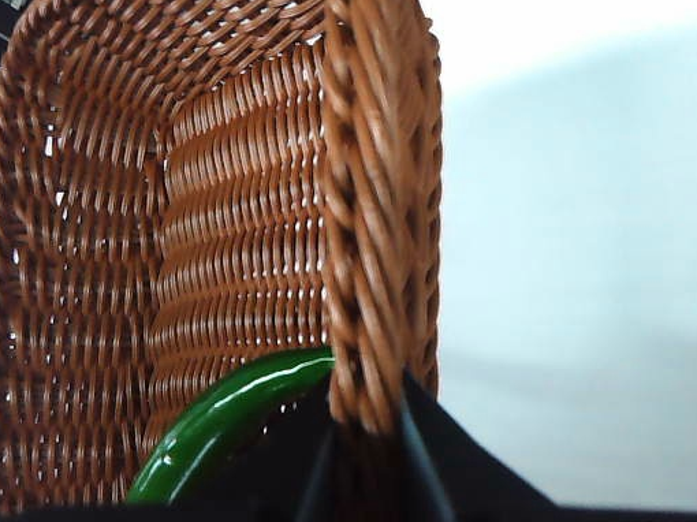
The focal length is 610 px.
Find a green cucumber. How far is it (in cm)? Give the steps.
Location: (227, 421)
Endpoints: (202, 395), (241, 441)
Size in pixels = √((241 − 202)² + (441 − 395)²) = 60 px
True size ≈ 1.8 cm
Distance from the camera = focal length × true size / size in pixels = 610 × 1.8 / 60 = 18.3 cm
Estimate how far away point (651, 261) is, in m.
0.28
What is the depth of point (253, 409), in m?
0.17
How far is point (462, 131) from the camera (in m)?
0.38
